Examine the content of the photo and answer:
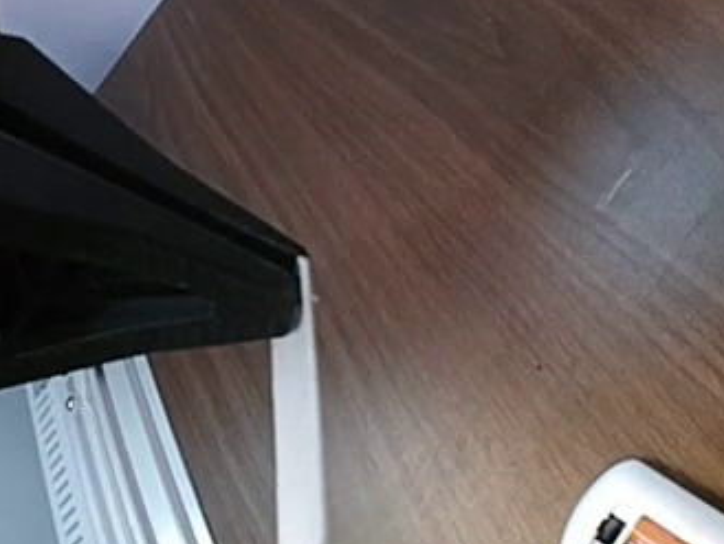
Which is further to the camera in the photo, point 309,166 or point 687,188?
point 309,166

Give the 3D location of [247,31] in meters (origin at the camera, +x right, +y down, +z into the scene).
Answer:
(-0.078, -0.166, 0.496)

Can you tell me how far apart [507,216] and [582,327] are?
63 mm

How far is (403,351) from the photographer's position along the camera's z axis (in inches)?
13.09

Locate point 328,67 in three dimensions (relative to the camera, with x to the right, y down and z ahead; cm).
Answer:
(-1.8, -12.0, 42.7)

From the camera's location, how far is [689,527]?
0.216 meters

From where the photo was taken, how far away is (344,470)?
33.1 centimetres

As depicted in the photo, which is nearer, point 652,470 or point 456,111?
point 652,470

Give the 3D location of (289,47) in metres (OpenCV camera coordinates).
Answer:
(-0.045, -0.142, 0.457)

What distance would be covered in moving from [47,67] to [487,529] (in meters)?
0.231

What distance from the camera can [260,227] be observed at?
14.0cm

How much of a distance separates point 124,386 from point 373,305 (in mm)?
194

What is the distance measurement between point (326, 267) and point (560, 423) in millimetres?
152

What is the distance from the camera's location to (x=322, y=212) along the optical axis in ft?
1.286

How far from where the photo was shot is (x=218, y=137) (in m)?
0.476

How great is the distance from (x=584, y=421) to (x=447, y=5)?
22.8cm

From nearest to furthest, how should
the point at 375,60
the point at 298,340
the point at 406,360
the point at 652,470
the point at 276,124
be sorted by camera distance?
the point at 298,340, the point at 652,470, the point at 406,360, the point at 375,60, the point at 276,124

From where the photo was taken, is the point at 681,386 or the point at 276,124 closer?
the point at 681,386

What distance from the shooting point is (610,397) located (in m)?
0.266

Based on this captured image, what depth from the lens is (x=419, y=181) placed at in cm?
35.7

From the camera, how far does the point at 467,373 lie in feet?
1.011

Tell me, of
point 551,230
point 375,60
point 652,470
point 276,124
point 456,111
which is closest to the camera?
point 652,470

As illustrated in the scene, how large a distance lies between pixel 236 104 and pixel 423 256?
200 mm
